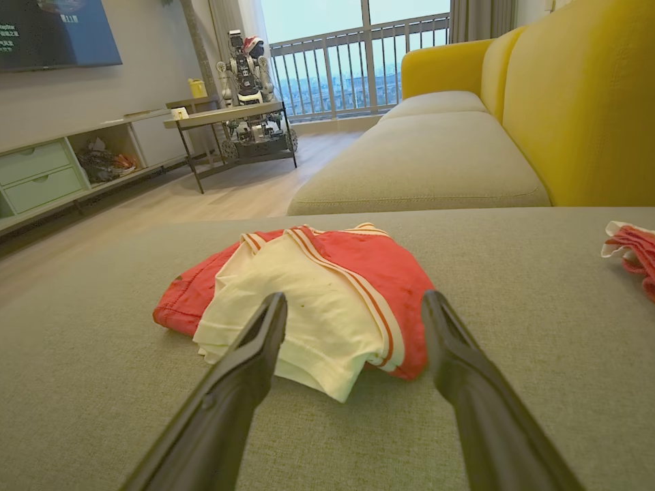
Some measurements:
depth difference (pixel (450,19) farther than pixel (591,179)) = 268.7 cm.
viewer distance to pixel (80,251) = 171.9 cm.
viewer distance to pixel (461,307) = 27.3 cm.
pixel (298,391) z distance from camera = 23.5 cm.
